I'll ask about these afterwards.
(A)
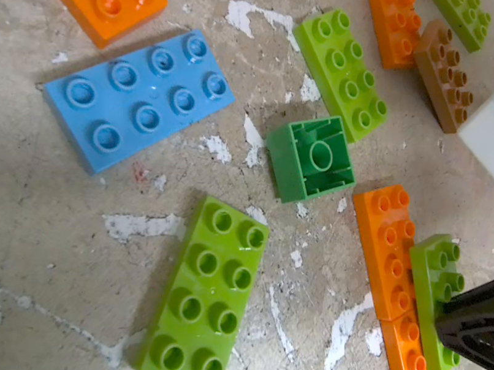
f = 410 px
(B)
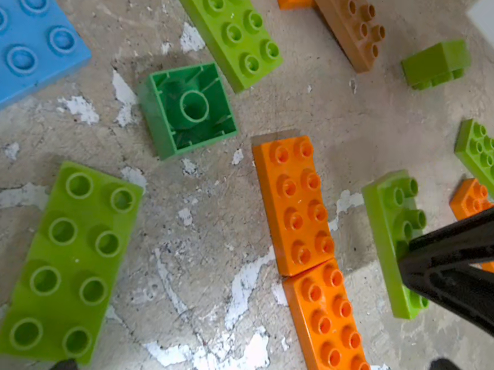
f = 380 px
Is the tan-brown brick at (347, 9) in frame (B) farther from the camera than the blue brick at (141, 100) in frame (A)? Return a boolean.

true

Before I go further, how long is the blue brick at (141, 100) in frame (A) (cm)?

6.2

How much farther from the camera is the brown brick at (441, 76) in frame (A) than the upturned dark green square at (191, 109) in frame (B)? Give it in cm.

9.1

